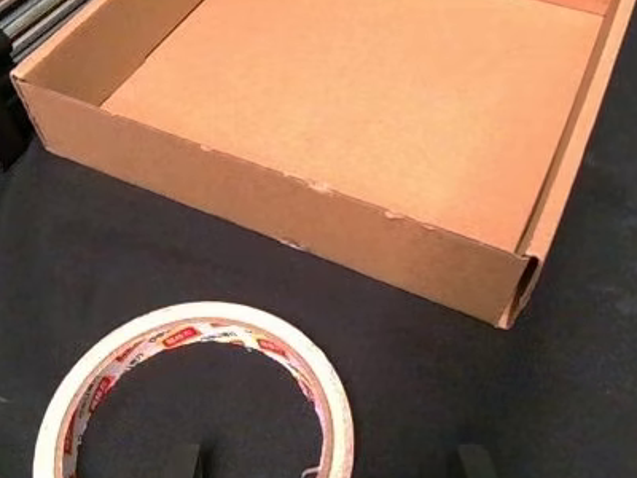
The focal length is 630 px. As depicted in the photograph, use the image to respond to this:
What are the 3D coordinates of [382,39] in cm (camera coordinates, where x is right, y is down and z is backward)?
(3.1, -9.6, -30.7)

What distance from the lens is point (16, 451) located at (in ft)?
0.603

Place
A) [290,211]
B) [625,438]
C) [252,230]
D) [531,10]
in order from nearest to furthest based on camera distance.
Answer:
[625,438] < [290,211] < [252,230] < [531,10]

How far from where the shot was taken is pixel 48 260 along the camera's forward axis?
0.751ft

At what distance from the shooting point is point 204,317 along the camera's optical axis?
0.671 feet

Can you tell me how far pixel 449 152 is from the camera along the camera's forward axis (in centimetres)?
25.9

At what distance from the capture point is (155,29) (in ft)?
0.983

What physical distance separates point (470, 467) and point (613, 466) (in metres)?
0.048

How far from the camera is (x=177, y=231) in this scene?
23.6 centimetres

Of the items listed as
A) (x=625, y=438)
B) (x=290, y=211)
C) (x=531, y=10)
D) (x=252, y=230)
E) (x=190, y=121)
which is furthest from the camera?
(x=531, y=10)

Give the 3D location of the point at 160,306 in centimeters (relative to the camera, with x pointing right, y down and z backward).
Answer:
(-5.5, 2.4, -21.6)

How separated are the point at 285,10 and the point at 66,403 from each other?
0.733ft

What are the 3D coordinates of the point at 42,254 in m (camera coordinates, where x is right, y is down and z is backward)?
(-0.103, 0.006, -0.231)

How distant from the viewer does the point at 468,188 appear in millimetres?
247

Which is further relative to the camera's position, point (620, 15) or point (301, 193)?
point (620, 15)

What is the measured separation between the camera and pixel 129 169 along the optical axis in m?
0.244

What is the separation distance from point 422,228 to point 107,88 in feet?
0.549

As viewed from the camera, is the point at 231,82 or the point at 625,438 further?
the point at 231,82

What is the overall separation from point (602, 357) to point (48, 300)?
189 millimetres

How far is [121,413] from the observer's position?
192 millimetres

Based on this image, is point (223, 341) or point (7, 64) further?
point (7, 64)

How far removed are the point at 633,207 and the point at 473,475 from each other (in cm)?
13.4

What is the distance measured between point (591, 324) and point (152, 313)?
147mm
